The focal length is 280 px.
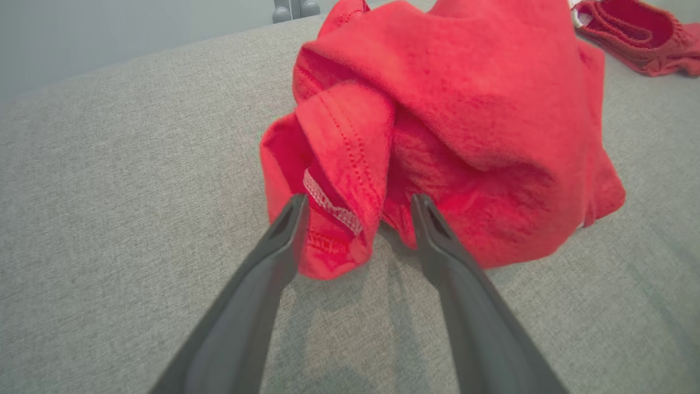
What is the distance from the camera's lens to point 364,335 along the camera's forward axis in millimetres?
142

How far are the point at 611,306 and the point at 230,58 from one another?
0.357 metres

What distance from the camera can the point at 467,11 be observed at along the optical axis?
109 millimetres

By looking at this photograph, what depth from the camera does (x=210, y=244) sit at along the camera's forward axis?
15.9 cm

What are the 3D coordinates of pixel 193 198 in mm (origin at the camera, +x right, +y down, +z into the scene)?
(-99, 1, 173)

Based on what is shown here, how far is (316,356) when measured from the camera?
13.7 centimetres

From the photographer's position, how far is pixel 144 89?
23.0 centimetres

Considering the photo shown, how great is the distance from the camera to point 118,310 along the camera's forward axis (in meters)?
0.139

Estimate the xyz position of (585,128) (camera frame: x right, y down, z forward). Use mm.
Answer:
(89, -26, 100)

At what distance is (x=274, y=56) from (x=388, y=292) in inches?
9.38

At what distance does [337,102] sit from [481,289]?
81 mm

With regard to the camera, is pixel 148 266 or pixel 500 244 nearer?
pixel 500 244

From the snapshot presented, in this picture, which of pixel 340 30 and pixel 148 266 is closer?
pixel 340 30

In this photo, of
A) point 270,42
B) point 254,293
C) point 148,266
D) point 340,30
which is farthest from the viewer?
point 270,42

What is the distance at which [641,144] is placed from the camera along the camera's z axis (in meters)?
0.229

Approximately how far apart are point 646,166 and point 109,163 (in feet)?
1.375

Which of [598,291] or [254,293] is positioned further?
[598,291]

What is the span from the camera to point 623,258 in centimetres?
17.6

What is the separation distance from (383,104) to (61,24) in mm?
628

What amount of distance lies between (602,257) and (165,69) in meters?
0.386

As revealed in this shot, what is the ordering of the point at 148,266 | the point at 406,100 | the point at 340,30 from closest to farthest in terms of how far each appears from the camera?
1. the point at 406,100
2. the point at 340,30
3. the point at 148,266

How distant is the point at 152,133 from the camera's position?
0.200 m

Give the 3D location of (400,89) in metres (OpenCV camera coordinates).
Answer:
(0.019, -0.041, 0.102)
